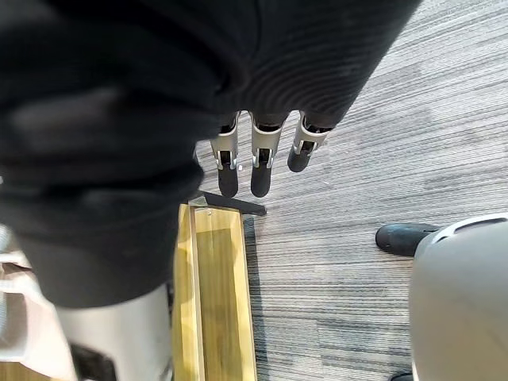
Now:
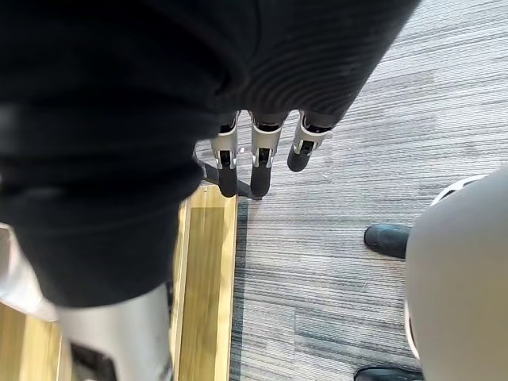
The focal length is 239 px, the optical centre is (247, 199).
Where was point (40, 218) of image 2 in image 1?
on the gripper
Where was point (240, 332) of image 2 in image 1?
[264, 351]
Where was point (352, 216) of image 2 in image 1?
[359, 219]
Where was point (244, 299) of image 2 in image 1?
[263, 317]
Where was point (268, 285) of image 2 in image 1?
[286, 300]
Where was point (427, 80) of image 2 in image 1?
[414, 74]
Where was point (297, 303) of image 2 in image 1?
[317, 315]
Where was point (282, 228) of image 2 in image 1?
[291, 240]
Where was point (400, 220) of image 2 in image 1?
[410, 218]
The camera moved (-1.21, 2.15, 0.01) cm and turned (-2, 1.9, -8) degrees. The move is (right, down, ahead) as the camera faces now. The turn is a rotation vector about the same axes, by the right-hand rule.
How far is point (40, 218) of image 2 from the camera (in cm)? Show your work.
Match in image 1: it moves with the camera, so can't triangulate
Estimated depth ≈ 4.2 cm
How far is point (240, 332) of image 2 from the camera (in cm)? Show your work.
Match in image 1: (264, 351)
Lens distortion: small
Corrected for the turn = (264, 351) rotated by (2, -1.9, 8) degrees = (236, 340)
Parallax in y = 340 - 332 = 8 px, too small to triangulate
Estimated depth ≈ 62.9 cm
